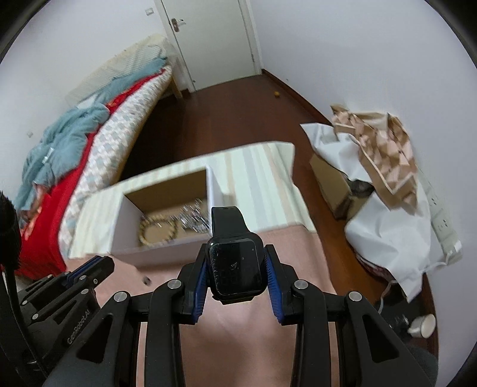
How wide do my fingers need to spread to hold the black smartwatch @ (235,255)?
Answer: ~33 mm
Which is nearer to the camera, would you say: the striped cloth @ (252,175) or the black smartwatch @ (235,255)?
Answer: the black smartwatch
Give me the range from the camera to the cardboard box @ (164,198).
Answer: ~319 mm
